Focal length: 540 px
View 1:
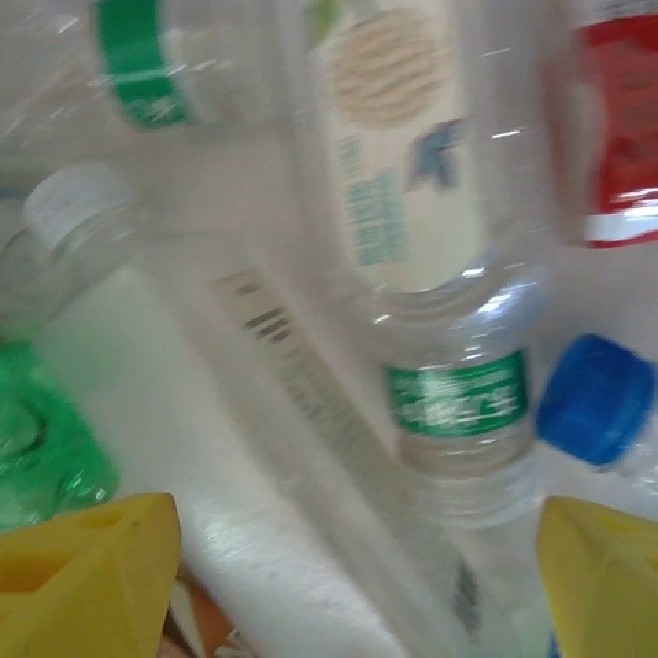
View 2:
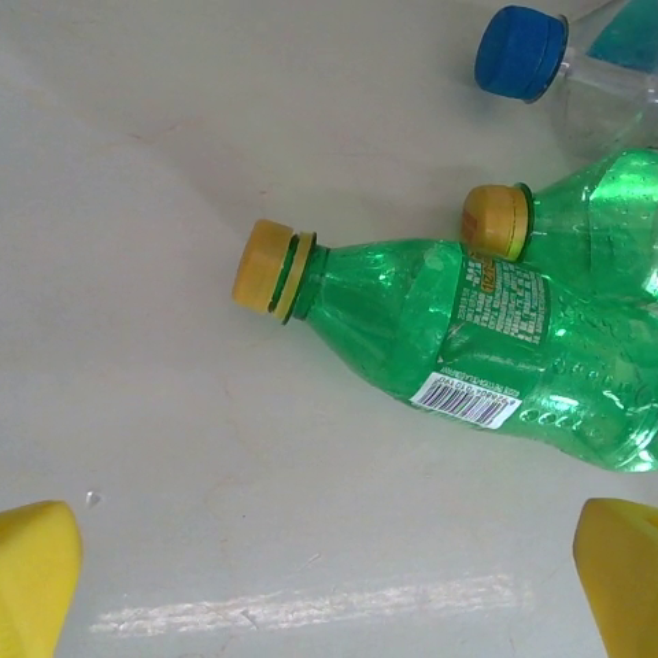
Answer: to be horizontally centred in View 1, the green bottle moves right.
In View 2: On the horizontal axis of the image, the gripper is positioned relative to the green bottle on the left.
